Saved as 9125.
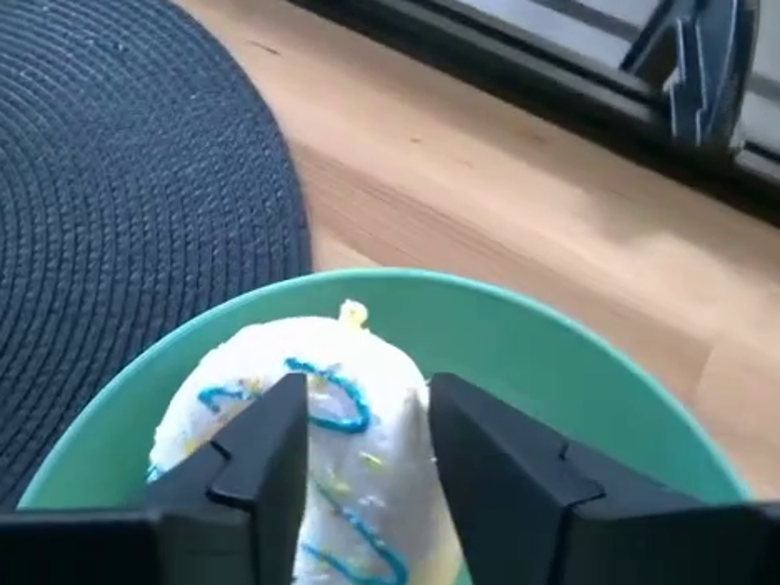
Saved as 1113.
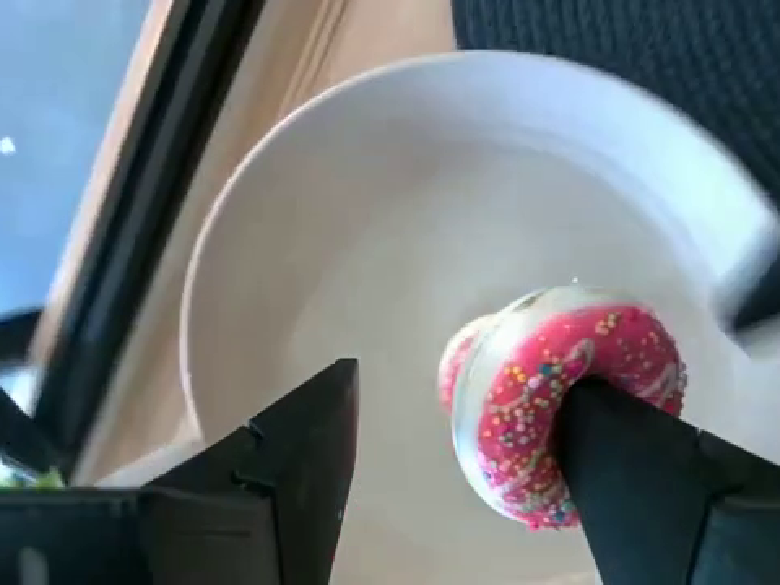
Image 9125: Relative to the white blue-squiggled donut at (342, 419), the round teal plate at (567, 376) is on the right in the image.
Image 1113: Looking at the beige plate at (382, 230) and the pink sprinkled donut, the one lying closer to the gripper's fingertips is the pink sprinkled donut.
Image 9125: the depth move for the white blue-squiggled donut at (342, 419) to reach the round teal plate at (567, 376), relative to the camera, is farther
